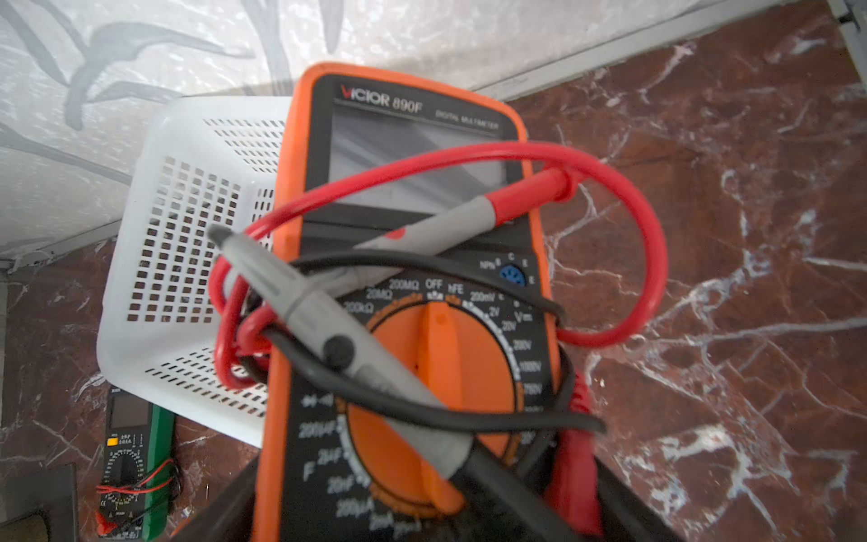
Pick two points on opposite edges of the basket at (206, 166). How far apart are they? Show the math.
Physical size ≈ 27.7 cm
Edges: (178, 414), (203, 97)
Apparent size = √((203 - 178)² + (414 - 97)²) = 318 px
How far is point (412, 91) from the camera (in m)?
0.098
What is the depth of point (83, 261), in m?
0.473
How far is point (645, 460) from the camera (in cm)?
26.0
